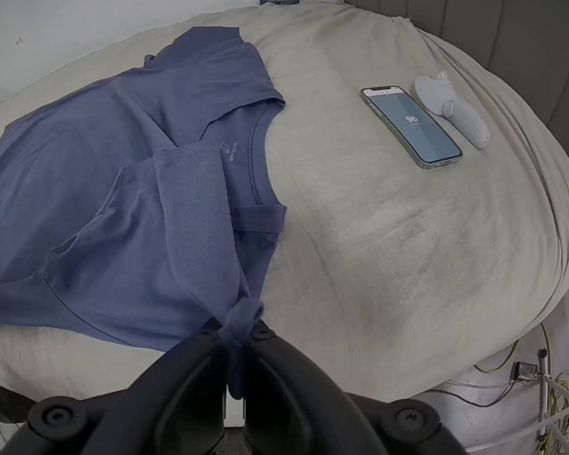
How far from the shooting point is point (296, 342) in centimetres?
14.9

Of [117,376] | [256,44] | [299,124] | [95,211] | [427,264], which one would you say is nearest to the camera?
[117,376]

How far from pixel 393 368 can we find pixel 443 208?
0.145 m

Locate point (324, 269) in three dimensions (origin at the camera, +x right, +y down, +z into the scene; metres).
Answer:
(0.029, 0.030, 0.173)

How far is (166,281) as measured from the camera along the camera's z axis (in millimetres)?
153

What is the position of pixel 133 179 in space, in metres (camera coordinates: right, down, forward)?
(-0.148, -0.048, 0.206)

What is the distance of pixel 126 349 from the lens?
0.138m

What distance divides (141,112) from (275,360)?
326 mm

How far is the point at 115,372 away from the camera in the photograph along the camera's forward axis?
0.427 ft

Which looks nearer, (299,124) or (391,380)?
(391,380)

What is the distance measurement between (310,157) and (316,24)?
43.9 cm

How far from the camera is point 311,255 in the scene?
178 millimetres

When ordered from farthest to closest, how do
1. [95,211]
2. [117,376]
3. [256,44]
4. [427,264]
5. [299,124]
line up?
[256,44] → [299,124] → [95,211] → [427,264] → [117,376]

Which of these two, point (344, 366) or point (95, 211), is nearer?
point (344, 366)

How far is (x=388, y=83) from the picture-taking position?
31.1 centimetres

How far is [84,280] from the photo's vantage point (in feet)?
0.510

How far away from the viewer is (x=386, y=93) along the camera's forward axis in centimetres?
29.2

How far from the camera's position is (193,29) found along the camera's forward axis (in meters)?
0.364

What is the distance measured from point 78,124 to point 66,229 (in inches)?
8.13

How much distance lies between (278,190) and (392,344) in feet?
0.494

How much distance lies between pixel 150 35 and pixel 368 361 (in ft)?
3.193

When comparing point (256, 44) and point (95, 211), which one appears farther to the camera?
point (256, 44)

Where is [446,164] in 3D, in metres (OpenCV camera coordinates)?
(0.185, -0.066, 0.234)
